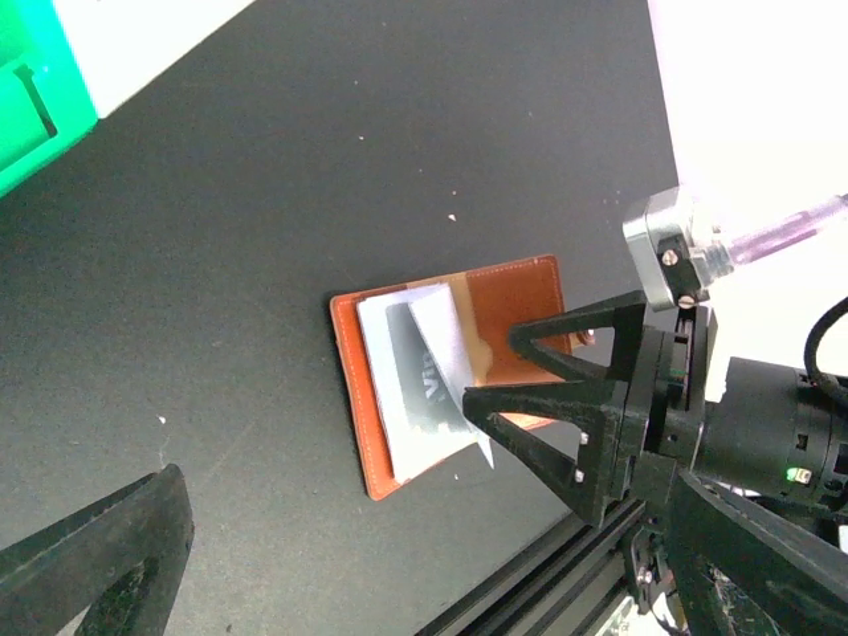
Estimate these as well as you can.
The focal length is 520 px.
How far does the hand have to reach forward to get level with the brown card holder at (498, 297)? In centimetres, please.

21.5 centimetres.

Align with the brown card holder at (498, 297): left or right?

Right.

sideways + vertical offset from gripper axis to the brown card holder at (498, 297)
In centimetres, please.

4.0 centimetres to the right, 4.9 centimetres down.

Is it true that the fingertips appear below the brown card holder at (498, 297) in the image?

Yes.

